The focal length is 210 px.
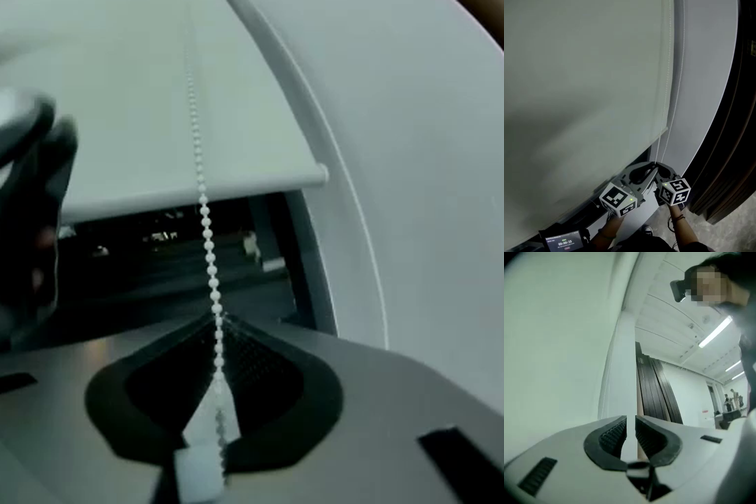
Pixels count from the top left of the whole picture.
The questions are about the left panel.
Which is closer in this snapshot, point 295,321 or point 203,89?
point 203,89

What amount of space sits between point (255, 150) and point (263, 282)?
16.9 centimetres

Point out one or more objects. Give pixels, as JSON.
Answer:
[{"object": "white bead chain", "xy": [208, 238]}]

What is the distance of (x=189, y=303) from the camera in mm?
252

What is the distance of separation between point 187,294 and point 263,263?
0.339 feet

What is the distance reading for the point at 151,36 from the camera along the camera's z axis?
0.178m

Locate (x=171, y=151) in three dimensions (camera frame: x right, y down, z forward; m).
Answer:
(-0.077, -0.097, 0.175)

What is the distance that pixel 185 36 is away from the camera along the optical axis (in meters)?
0.188

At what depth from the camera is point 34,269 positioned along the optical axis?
0.227 ft

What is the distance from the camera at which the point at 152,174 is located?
6.60 inches

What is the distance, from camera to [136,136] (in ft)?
0.549

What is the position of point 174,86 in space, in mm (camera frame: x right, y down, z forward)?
(-84, -187, 180)

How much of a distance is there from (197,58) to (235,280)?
29.6 centimetres

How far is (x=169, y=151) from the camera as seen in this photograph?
17.5 cm

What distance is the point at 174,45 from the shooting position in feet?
0.600

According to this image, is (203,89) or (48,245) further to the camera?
(203,89)

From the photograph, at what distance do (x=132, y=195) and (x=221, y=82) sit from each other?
0.571 feet

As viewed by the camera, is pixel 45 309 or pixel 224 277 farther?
pixel 224 277
